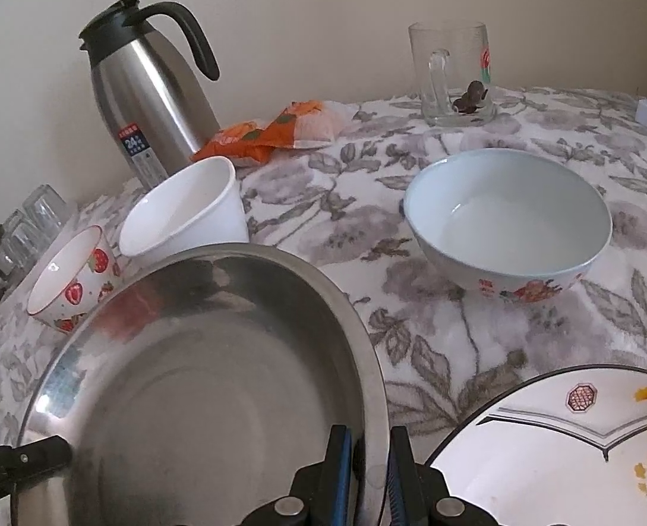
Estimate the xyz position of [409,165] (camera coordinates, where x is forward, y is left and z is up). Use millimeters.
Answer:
(319, -75, 91)

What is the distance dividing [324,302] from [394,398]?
6.5 centimetres

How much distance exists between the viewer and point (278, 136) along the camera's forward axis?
0.382 meters

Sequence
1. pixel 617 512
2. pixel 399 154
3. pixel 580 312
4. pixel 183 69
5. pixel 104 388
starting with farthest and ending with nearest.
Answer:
pixel 183 69, pixel 399 154, pixel 104 388, pixel 580 312, pixel 617 512

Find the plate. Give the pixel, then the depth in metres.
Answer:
[191, 396], 0.180 metres

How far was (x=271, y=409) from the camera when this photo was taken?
0.528 ft

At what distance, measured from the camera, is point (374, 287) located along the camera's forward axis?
8.98 inches

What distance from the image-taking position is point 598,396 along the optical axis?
0.120m

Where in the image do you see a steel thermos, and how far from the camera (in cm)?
(148, 94), 35.7 cm

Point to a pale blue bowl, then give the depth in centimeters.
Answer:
(507, 221), 20.6 centimeters

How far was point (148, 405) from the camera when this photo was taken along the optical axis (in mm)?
184

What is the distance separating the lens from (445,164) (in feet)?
0.703

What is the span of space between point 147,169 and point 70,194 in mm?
389

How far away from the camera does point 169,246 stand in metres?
0.243

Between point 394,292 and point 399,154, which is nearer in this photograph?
point 394,292

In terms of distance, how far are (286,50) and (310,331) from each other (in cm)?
45.5

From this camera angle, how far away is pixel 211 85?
1.630ft

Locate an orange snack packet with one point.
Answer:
[268, 135]

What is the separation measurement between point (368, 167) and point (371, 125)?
106 millimetres

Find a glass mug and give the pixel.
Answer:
(451, 76)

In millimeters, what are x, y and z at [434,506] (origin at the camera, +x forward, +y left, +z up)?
(65, -24, -54)
